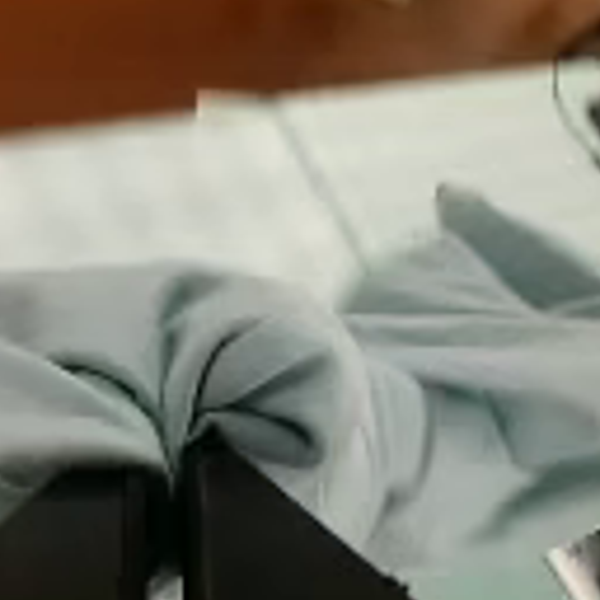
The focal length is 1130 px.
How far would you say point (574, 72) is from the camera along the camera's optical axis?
1.498 meters

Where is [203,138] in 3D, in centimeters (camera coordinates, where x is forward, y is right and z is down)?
(93.6, -8.0, -13.5)

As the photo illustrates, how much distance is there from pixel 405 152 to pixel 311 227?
0.204 meters

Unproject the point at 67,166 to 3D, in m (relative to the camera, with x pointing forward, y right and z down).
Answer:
(0.814, -0.170, -0.098)

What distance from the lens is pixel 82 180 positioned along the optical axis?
817 mm

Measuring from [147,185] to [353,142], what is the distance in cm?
28.1

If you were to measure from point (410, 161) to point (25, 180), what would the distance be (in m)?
0.463

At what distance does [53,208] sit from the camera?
0.785m

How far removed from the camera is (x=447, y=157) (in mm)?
1182

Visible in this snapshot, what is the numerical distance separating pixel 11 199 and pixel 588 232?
74.5cm

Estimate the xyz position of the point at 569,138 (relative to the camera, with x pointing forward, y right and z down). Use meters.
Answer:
(1.389, 0.321, -0.194)

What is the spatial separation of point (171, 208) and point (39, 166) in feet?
0.381

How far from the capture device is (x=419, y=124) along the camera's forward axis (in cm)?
117.7

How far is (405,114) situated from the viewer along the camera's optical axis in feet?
3.835

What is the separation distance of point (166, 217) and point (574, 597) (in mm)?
442

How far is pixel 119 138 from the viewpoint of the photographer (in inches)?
34.10

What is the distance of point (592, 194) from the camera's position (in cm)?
135.3

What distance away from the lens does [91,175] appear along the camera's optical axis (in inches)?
32.53
